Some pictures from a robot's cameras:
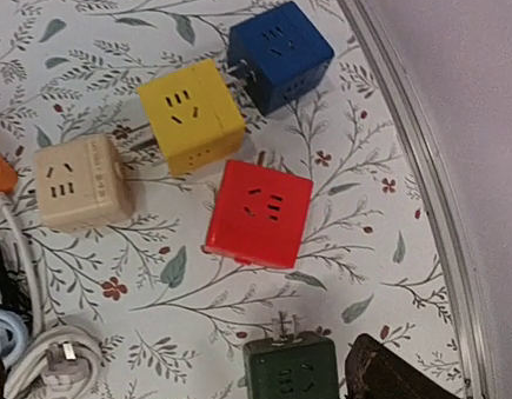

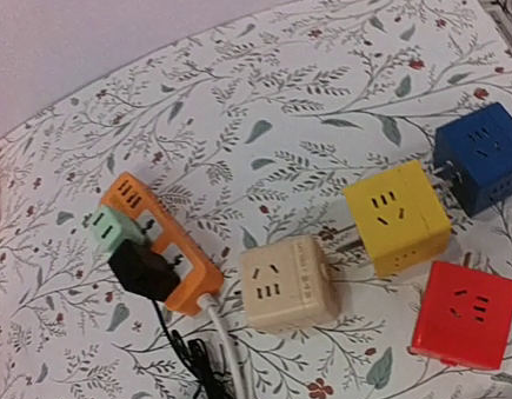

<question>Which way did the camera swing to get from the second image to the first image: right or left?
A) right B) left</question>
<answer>A</answer>
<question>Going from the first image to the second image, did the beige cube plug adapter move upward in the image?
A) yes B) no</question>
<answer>B</answer>
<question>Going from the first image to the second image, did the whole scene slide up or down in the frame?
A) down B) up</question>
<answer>A</answer>
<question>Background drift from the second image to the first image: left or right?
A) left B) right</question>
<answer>A</answer>
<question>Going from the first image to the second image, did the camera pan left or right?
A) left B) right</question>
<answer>A</answer>
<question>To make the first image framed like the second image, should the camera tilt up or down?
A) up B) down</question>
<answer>A</answer>
